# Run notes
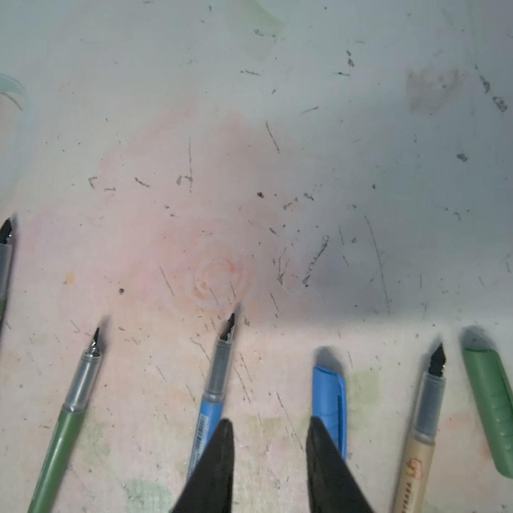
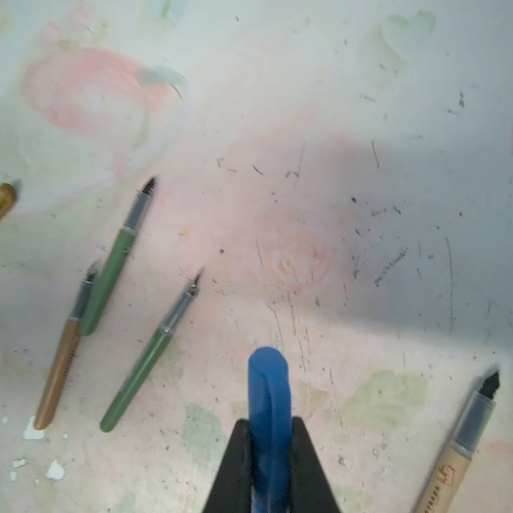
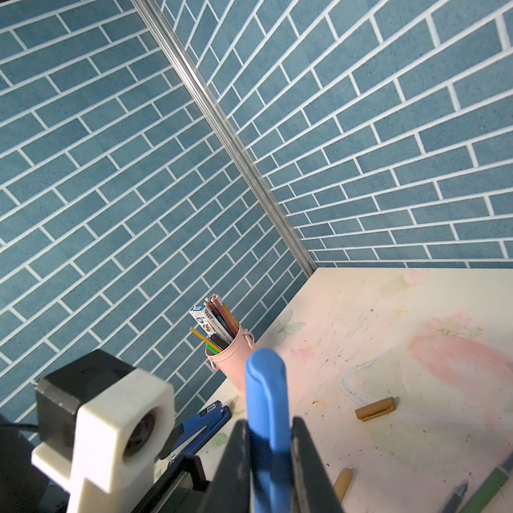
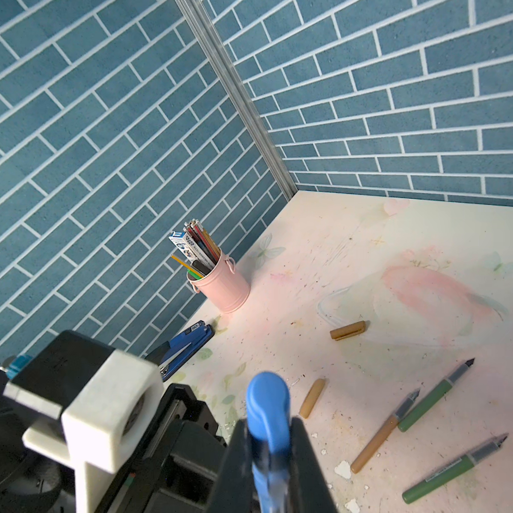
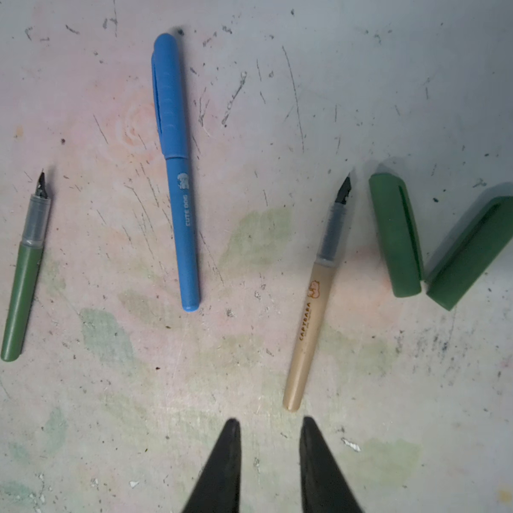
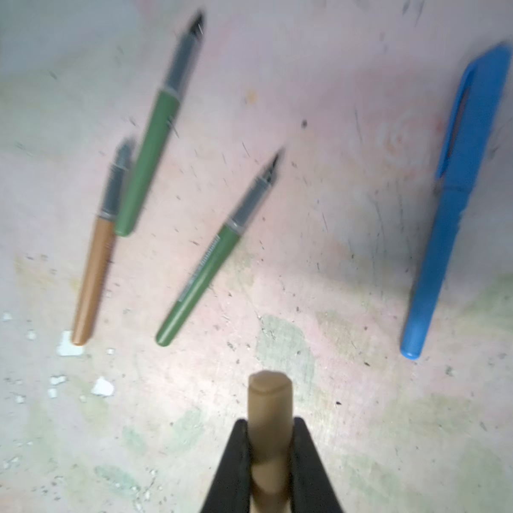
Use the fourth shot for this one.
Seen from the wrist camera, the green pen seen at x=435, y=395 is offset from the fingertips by 208 millimeters right.
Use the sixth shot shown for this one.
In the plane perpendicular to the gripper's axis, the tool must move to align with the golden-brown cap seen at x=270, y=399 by 1 millimeter right and 19 millimeters up.
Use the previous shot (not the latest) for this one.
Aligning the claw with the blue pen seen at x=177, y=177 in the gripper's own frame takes 48 millimeters left and 57 millimeters up.
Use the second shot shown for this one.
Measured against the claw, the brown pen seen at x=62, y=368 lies left.
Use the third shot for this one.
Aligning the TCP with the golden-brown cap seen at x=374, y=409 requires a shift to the right.
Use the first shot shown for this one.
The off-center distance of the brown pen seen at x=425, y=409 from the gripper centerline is 79 millimeters right.
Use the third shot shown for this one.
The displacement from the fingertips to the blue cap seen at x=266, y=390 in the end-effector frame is 0 millimeters right, 21 millimeters up and 4 millimeters back.
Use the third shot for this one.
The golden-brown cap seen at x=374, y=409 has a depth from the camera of 414 millimeters.
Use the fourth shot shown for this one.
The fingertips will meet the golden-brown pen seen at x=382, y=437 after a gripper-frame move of 143 millimeters right, 243 millimeters down and 166 millimeters forward.
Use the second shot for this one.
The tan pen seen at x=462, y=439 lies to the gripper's right.
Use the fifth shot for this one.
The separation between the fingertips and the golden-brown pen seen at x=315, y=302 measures 71 millimeters.
